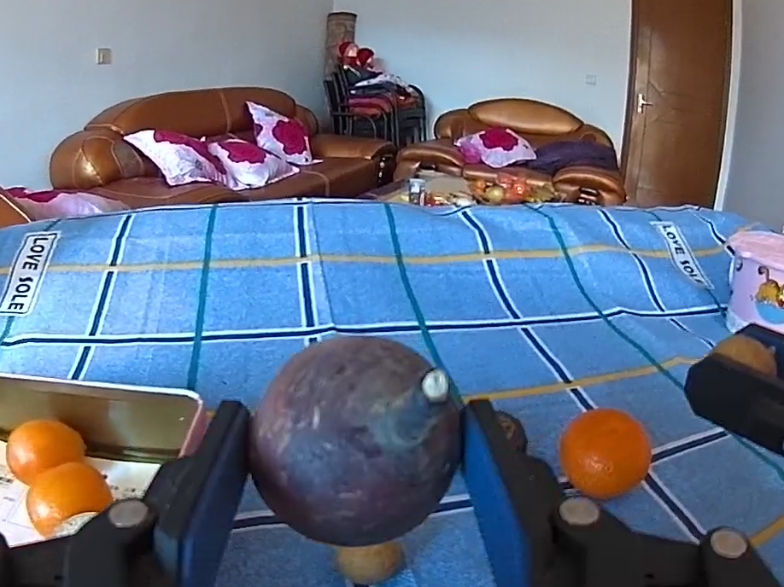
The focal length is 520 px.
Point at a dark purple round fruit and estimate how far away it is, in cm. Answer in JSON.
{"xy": [342, 438], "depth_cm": 9.8}
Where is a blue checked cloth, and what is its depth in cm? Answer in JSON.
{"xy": [371, 285], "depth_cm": 39.6}
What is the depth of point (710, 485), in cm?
21.1
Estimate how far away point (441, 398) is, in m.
0.103
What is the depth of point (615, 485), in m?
0.208
